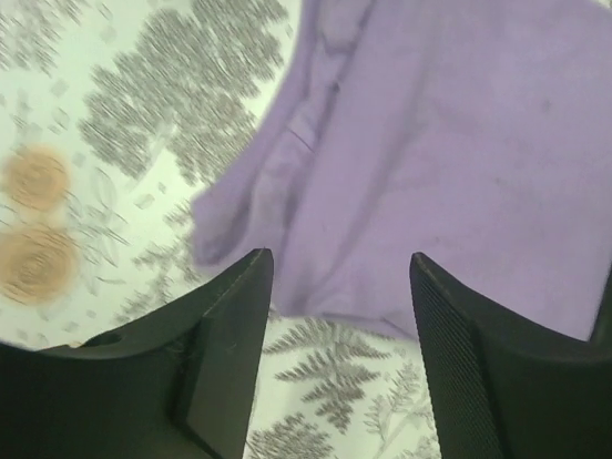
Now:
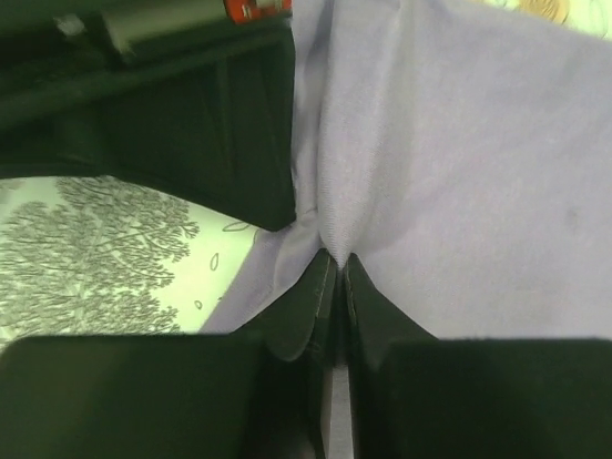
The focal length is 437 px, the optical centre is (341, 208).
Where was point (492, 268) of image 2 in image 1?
[490, 130]
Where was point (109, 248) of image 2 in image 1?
[218, 58]
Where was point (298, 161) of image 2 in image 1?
[368, 24]
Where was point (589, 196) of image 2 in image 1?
[561, 100]
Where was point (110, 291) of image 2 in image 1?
[212, 89]
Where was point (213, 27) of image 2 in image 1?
out of view
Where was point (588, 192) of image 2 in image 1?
[560, 97]
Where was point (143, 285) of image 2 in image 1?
[237, 91]
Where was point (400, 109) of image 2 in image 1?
[442, 6]
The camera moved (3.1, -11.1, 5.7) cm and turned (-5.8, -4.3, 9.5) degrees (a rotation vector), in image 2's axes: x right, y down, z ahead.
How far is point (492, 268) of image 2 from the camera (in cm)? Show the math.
Same point in image 1: (490, 130)
Lens distortion: small
Corrected for the turn = (490, 130) rotated by (5.8, 4.3, -9.5) degrees = (512, 53)
Shift in y = 53 − 268 = -215 px
Pixels from centre = 53 − 208 = -155 px
Depth = (focal length × move down − pixels from centre × move ahead) / shift = (437 × (-11.1) − (-155) × 5.7) / (-215) = (-4850.7 − (-883.5)) / (-215) = -3967.2 / (-215) = 18.5 cm
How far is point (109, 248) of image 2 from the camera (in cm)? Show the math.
Same point in image 1: (218, 58)
Lens distortion: small
Corrected for the turn = (218, 58) rotated by (5.8, 4.3, -9.5) degrees = (222, 31)
Shift in y = 31 − 248 = -217 px
Pixels from centre = 31 − 208 = -177 px
Depth = (focal length × move down − pixels from centre × move ahead) / shift = (437 × (-11.1) − (-177) × 5.7) / (-217) = (-4850.7 − (-1008.9)) / (-217) = -3841.8 / (-217) = 17.7 cm
